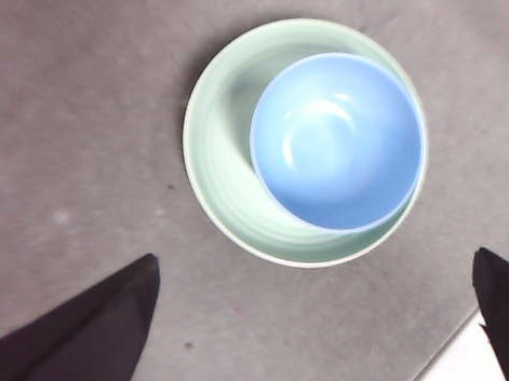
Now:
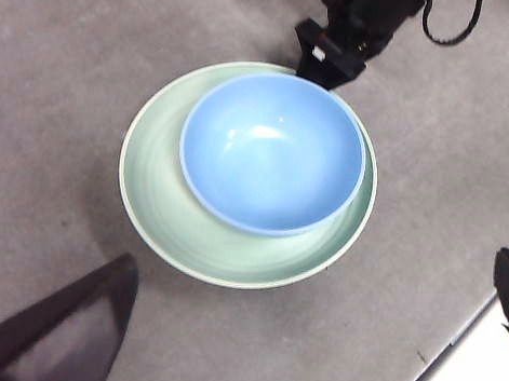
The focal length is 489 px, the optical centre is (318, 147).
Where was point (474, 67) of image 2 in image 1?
[451, 84]
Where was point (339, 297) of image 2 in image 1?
[295, 369]
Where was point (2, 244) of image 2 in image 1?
out of view
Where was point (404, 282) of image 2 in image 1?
[357, 346]
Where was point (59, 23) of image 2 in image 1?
out of view
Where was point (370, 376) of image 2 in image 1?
out of view
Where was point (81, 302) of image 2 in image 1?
on the gripper
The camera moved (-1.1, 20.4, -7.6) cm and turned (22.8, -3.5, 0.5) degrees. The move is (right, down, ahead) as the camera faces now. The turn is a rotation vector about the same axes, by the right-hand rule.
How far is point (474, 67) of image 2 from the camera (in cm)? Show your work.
Same point in image 1: (451, 84)
Lens distortion: small
Without the rotation = (451, 84) rotated by (-22.8, 3.5, -0.5) degrees = (489, 282)
Disparity in y = 282 - 67 = 215 px
Pixels from centre = 282 - 147 = 135 px
Depth = (focal length * move down - pixels from centre * move ahead) / disparity = (489 * 20.4 - 135 * (-7.6)) / 215 = (9975.6 - (-1026)) / 215 = 11001.6 / 215 = 51.2 cm
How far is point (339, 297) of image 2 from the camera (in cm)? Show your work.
Same point in image 1: (295, 369)
Lens distortion: small
Without the rotation = (295, 369) rotated by (-22.8, 3.5, -0.5) degrees = (326, 675)
Disparity in y = 675 - 297 = 378 px
Pixels from centre = 675 - 147 = 528 px
Depth = (focal length * move down - pixels from centre * move ahead) / disparity = (489 * 20.4 - 528 * (-7.6)) / 378 = (9975.6 - (-4012.8)) / 378 = 13988.4 / 378 = 37.0 cm
